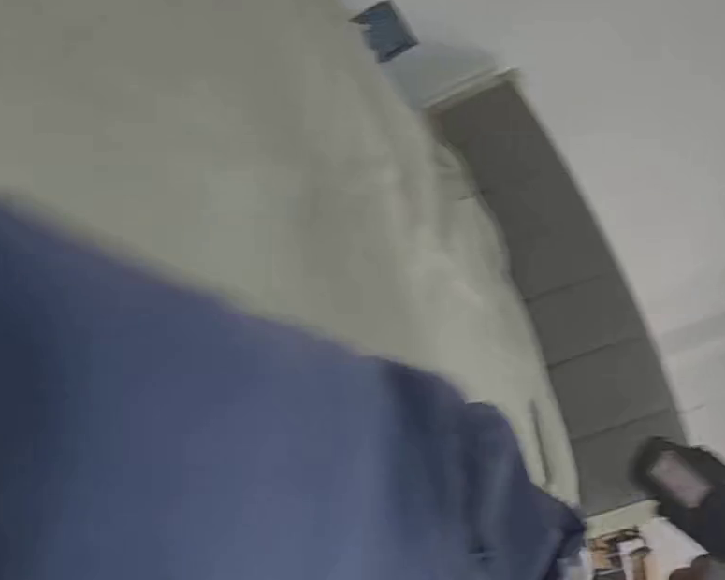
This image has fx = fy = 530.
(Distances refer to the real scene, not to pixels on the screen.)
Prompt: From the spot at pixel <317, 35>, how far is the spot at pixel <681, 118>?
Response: Approximately 185.0 cm.

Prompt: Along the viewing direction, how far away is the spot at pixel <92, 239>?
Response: Depth: 12.1 cm.

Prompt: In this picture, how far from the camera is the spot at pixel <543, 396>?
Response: I'd say 101.7 cm.

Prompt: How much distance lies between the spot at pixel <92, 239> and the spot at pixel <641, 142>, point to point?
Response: They're about 223.0 cm apart.

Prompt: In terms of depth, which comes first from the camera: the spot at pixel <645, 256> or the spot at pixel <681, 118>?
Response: The nearer one is the spot at pixel <681, 118>.

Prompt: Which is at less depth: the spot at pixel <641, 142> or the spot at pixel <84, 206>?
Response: It's the spot at pixel <84, 206>.

